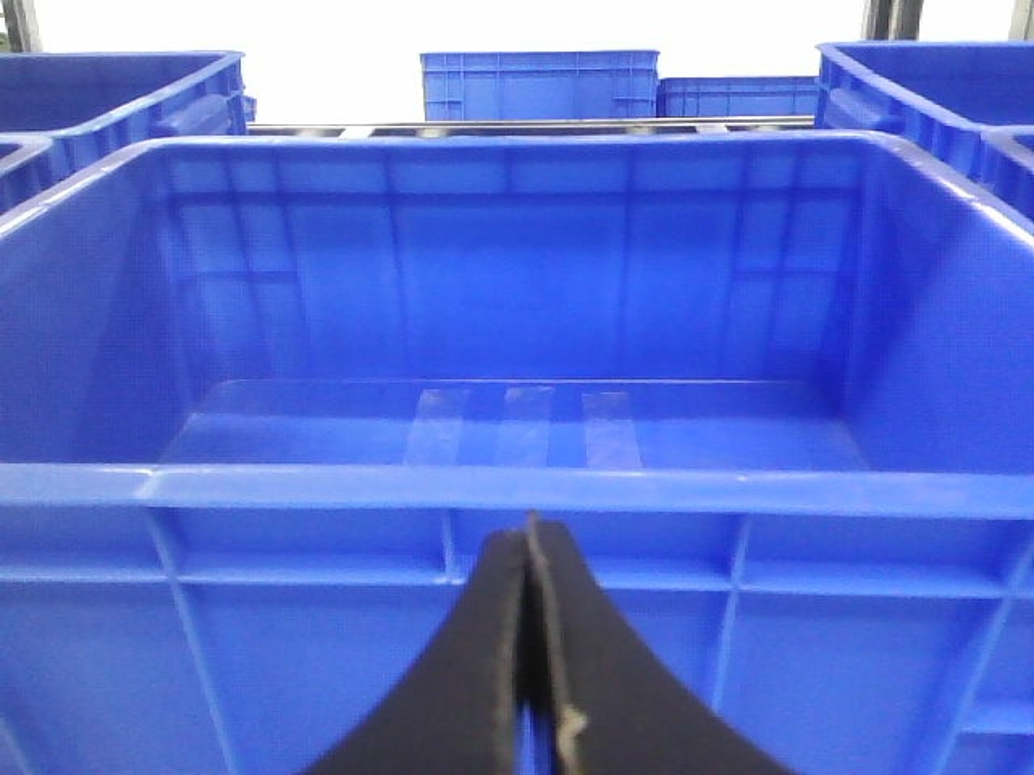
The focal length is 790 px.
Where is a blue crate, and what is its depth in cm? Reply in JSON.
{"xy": [529, 84], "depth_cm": 145.6}
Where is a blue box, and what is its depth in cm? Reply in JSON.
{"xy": [784, 96], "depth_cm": 175.9}
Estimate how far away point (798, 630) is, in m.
0.203
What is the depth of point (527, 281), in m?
0.487
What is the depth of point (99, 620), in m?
0.211
